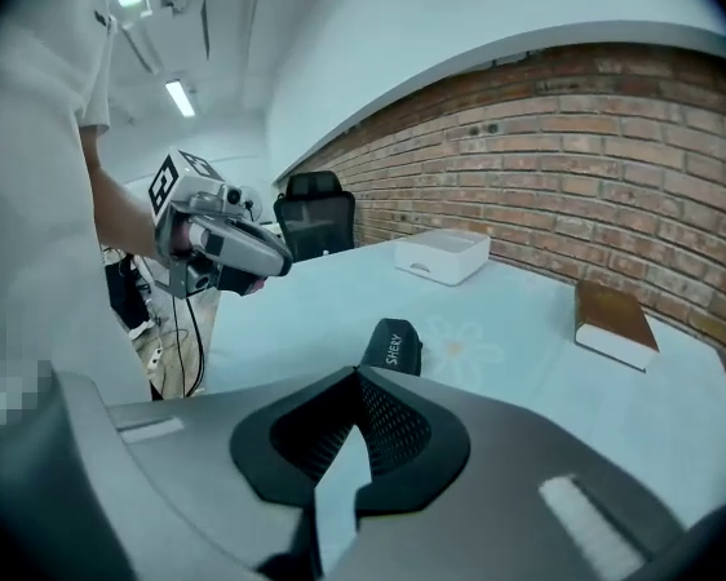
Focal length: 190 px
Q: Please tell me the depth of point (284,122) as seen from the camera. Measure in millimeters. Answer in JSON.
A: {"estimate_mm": 1809}
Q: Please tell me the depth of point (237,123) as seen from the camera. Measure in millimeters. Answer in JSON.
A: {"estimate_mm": 2768}
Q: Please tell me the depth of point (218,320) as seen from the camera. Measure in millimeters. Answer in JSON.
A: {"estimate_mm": 386}
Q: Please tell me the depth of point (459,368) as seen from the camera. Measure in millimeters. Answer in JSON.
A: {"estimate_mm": 251}
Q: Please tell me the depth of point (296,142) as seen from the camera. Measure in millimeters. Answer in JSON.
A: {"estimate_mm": 1637}
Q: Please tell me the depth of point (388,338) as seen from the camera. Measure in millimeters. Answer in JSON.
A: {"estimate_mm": 241}
